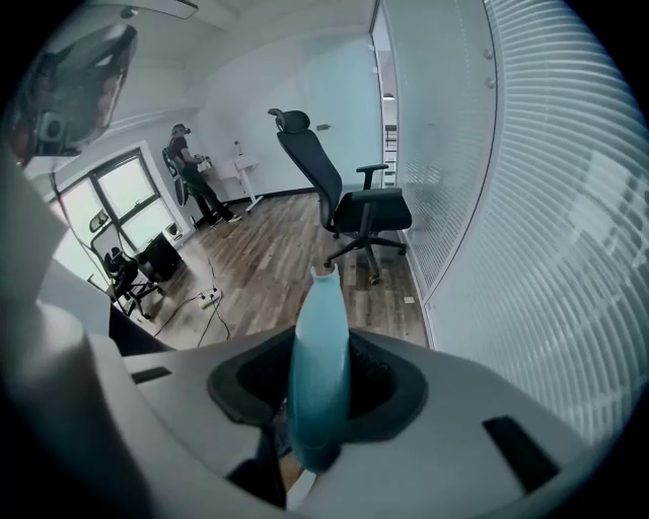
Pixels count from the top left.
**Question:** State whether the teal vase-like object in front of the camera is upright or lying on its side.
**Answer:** Upright

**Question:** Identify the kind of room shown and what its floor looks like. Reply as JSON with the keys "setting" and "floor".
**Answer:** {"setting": "office-like room", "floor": "wood-look planks"}

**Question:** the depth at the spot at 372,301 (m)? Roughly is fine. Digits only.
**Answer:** 1.0

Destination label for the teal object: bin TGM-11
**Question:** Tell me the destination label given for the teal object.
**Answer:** The teal object should go to bin TGM-11.

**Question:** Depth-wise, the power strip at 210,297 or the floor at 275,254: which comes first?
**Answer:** power strip

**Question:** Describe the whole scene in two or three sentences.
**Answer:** A fisheye view shows a bright room with white walls, a wood-look floor and a ribbed translucent partition on the right. A teal vase-like object is in the foreground by the gripper, with a black office chair beyond it. Farther back, a person in dark clothes stands near a small table, and another chair is by the window on the left.

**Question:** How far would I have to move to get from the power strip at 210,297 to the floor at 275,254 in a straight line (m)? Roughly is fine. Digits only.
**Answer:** 0.7

